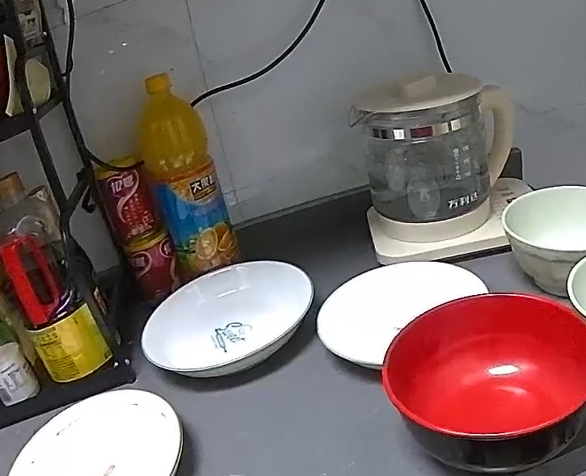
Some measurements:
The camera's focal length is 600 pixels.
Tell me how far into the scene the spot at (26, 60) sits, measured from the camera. 0.591 m
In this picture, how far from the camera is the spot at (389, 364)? 0.434 m
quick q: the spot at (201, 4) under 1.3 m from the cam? yes
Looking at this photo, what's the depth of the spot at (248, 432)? 0.524 m
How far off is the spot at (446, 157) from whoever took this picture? 0.646 m
